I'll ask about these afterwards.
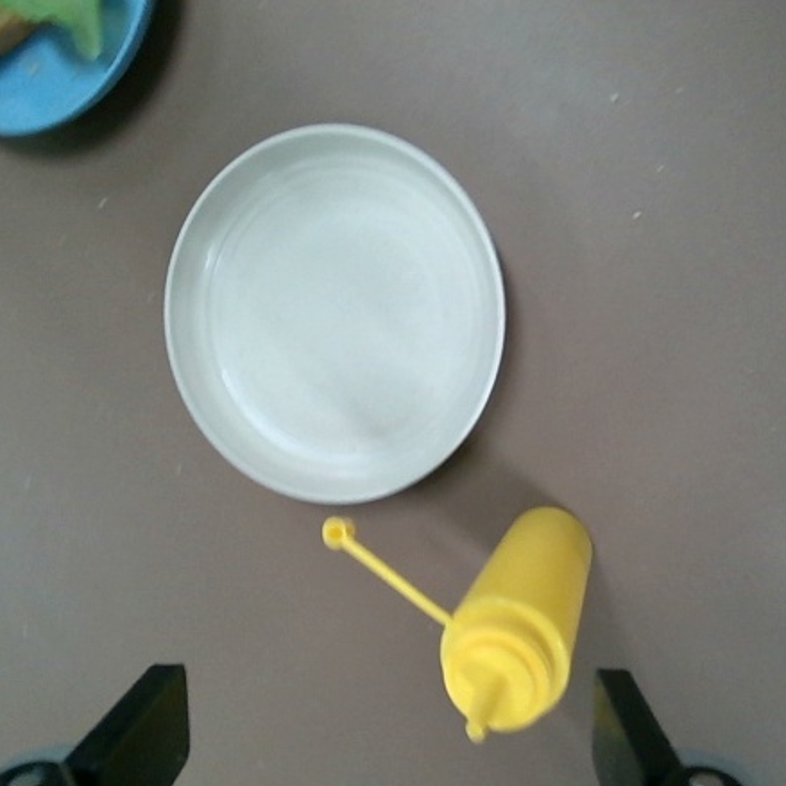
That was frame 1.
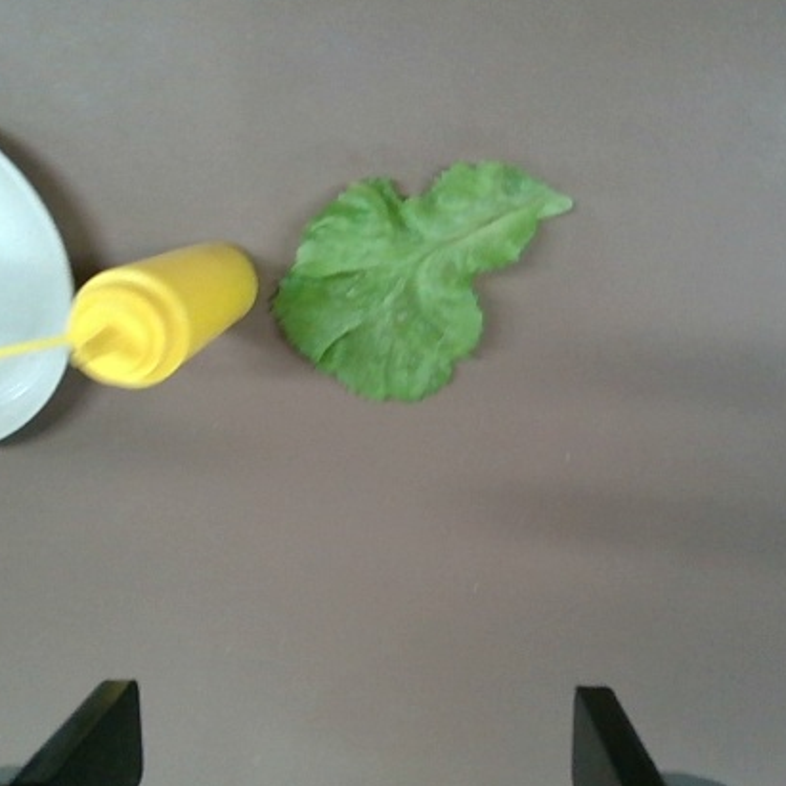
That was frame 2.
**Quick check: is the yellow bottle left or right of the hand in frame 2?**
Left.

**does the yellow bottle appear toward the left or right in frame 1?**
Right.

